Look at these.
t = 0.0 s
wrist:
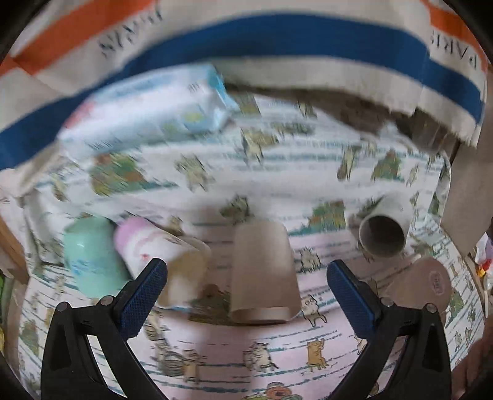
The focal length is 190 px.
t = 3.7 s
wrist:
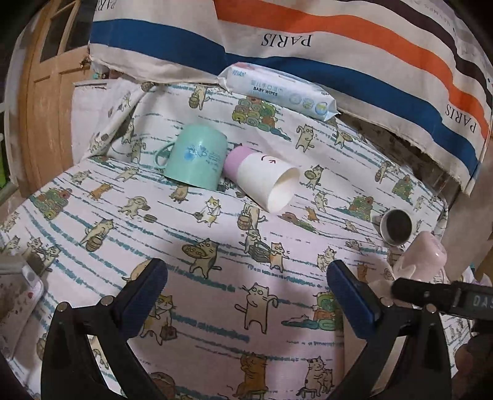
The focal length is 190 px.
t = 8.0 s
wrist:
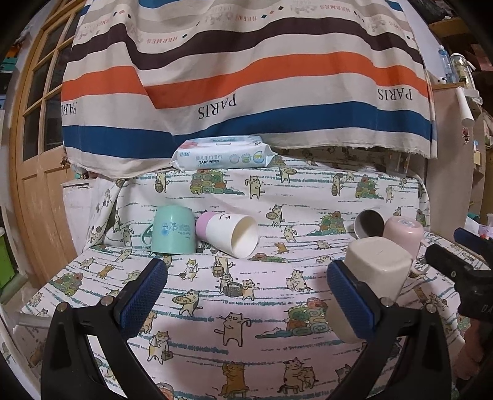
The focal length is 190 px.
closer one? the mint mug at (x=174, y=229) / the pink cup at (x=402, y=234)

The pink cup.

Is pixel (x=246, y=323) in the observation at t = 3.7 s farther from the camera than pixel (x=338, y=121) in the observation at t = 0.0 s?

No.

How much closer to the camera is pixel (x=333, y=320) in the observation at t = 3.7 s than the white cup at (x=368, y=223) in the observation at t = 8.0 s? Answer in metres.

0.243m.

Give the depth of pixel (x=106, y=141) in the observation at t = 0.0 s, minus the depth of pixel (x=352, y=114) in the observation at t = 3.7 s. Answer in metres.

-0.194m.

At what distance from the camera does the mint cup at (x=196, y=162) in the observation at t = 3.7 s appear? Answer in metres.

0.251m.

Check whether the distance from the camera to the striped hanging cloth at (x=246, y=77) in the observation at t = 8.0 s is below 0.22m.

No.

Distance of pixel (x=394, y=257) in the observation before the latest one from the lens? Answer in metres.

0.280m.

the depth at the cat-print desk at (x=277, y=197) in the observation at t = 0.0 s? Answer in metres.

0.247m.

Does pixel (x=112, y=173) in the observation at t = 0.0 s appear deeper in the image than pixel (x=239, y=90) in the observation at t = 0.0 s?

No.

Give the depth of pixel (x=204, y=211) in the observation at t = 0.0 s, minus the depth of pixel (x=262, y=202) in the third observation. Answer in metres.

-0.166m.

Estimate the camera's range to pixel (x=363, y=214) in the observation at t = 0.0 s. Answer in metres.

0.297m.

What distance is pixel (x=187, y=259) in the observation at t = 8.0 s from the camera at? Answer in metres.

0.302m.

